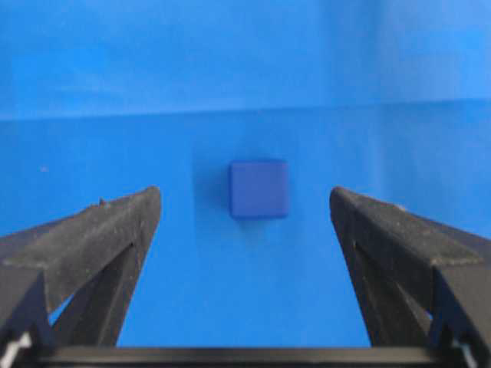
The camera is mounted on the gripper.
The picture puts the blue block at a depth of 34cm.
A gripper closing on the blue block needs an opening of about 4cm.
